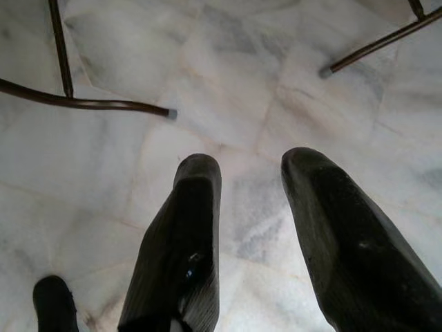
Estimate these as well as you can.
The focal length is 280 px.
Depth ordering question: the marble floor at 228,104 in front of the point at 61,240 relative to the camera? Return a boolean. False
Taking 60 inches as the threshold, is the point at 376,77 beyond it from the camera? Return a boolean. False
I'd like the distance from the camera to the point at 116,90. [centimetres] Approx. 74.3 centimetres.
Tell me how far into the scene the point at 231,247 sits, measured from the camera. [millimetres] Approx. 669 millimetres.
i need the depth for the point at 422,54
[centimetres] Approx. 84.5 centimetres.
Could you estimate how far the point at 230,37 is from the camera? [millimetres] Approx. 809 millimetres.
